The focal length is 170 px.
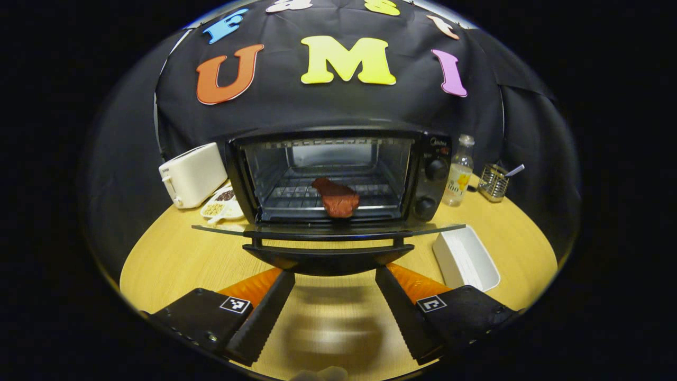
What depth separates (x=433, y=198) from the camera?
0.225 meters

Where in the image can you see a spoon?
(517, 170)

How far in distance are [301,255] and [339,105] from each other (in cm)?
54.5

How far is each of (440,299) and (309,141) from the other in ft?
0.701

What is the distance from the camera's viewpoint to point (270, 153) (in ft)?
1.012

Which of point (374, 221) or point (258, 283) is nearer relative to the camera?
point (258, 283)

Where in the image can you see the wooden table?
(169,259)

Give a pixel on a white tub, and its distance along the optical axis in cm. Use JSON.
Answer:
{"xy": [465, 259], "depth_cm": 18.1}

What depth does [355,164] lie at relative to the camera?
1.430 ft

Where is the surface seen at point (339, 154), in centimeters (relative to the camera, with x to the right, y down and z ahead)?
(0.9, -12.0, 43.8)

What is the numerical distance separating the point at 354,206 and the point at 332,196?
3.5 cm

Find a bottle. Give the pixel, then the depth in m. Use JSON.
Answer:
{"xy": [458, 172], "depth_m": 0.277}

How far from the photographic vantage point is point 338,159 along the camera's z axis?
43.8 centimetres

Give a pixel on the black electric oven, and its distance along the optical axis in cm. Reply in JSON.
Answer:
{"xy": [431, 174], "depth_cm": 20.1}

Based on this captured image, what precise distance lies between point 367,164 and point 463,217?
0.903 ft

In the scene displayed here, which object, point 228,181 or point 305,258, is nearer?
point 305,258

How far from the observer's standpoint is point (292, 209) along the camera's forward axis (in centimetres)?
27.8

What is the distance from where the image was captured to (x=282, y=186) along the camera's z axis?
0.336 m

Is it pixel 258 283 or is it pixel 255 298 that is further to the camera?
pixel 258 283

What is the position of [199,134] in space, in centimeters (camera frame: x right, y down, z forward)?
(-51.5, -25.3, 44.0)

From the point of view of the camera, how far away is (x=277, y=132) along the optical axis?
0.187 metres

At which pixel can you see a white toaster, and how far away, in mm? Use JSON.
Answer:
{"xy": [191, 174], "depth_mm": 316}

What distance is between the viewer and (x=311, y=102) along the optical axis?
1.564ft
